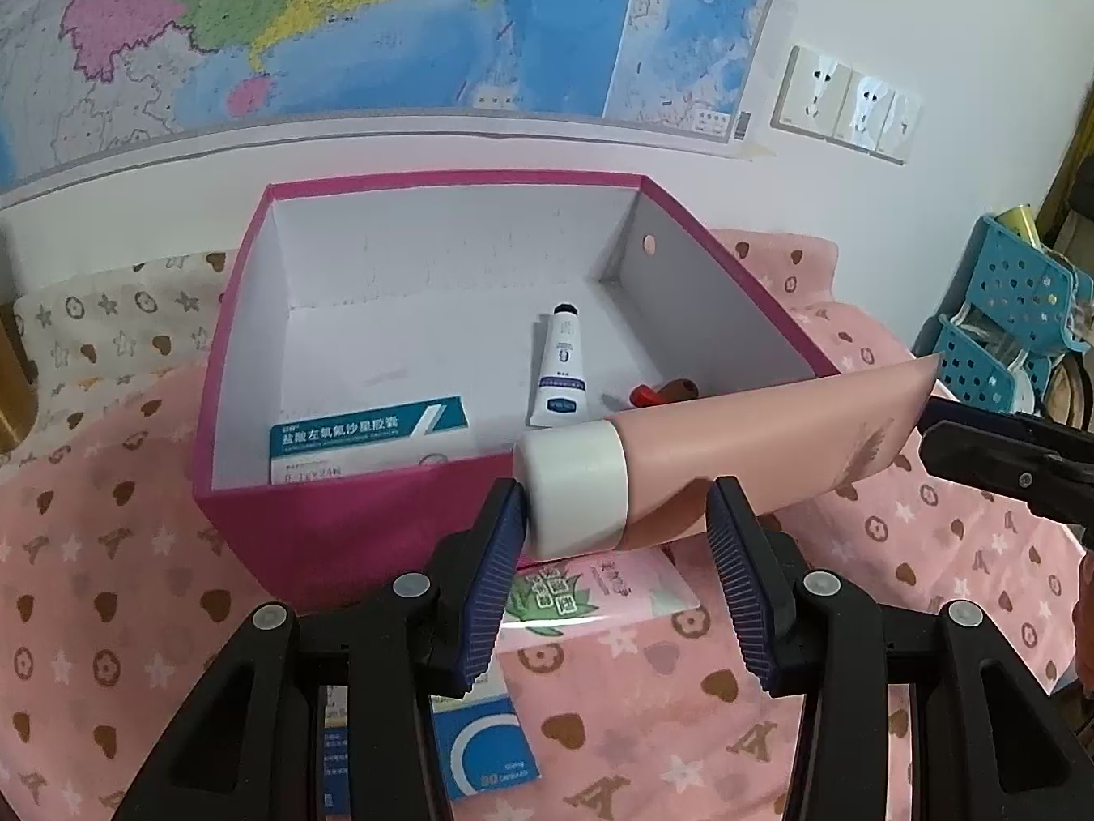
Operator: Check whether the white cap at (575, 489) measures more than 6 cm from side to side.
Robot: no
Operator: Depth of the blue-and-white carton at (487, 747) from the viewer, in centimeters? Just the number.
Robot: 14.3
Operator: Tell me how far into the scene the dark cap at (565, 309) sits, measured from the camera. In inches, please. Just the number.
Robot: 14.2
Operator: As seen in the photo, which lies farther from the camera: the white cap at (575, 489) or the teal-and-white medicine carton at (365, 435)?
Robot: teal-and-white medicine carton
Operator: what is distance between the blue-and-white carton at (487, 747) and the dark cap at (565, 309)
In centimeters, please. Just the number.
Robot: 28.6
